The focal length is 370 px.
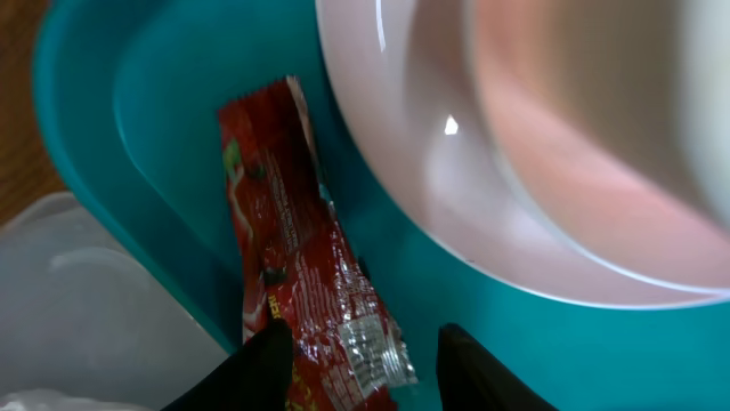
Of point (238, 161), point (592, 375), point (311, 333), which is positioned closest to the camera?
point (238, 161)

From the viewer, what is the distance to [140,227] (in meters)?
0.129

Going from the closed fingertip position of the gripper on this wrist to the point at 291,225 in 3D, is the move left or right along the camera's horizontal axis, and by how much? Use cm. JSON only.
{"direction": "left", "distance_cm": 2.2}

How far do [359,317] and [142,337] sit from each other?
3.95 inches

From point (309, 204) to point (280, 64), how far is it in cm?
4.8

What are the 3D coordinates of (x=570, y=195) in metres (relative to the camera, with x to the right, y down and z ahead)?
(0.065, -0.003, 0.118)

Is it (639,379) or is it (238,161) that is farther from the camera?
(639,379)

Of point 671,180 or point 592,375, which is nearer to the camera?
point 671,180

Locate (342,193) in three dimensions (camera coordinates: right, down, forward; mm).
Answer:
(-9, -5, 134)

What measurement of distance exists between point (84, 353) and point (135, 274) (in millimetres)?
53

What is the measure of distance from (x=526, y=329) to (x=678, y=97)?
95 millimetres

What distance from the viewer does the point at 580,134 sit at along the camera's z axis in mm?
118

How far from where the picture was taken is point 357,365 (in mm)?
142

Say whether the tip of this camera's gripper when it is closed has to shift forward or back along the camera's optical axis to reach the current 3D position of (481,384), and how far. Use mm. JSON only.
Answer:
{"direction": "back", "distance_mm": 32}

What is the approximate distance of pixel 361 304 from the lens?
0.441 ft

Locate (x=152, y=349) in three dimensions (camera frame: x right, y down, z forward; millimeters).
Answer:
(-95, 63, 163)

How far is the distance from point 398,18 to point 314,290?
90 mm

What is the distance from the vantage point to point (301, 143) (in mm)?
110

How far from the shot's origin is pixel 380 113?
11.0 centimetres

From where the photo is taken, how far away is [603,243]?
114 millimetres

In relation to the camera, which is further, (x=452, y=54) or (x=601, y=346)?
(x=601, y=346)

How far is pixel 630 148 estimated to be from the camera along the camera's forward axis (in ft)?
0.385

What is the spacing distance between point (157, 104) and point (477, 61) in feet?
0.355

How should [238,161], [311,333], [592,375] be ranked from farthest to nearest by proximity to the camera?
1. [592,375]
2. [311,333]
3. [238,161]

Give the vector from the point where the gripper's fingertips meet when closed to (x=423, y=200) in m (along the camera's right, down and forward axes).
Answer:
(0.019, -0.036, 0.019)

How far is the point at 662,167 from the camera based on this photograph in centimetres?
11.7

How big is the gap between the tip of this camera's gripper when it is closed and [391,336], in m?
0.054
